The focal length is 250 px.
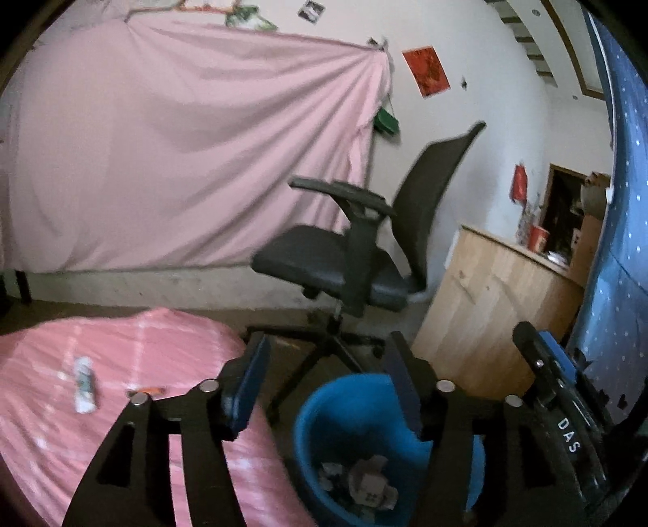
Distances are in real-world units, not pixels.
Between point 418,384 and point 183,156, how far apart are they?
3.331ft

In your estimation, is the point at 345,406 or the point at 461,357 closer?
the point at 345,406

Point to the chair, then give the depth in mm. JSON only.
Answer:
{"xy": [357, 260], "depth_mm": 496}

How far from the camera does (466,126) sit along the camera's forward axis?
1.283 meters

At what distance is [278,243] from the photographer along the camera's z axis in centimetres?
70.4

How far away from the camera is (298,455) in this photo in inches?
7.96

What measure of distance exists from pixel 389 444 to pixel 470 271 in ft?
1.491

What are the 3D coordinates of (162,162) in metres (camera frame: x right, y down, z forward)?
(-0.619, -0.421, 0.729)

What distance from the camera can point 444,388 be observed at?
6.8cm

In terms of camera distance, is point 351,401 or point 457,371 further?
point 457,371

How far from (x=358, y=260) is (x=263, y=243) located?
0.641 metres

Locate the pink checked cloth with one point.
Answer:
(56, 446)

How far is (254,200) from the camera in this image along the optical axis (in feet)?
3.079

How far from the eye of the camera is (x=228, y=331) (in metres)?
0.339

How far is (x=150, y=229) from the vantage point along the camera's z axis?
804mm

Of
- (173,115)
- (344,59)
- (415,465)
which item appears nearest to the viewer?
(415,465)

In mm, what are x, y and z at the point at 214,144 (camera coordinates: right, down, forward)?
(-425, -495, 798)

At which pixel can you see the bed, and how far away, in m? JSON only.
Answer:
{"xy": [122, 348], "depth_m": 0.211}

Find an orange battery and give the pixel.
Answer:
(146, 390)

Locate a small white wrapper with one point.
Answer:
(84, 385)

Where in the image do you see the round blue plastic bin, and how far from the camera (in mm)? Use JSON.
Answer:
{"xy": [348, 409], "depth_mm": 341}

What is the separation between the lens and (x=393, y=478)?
13.74 inches

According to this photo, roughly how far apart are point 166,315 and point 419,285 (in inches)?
26.83
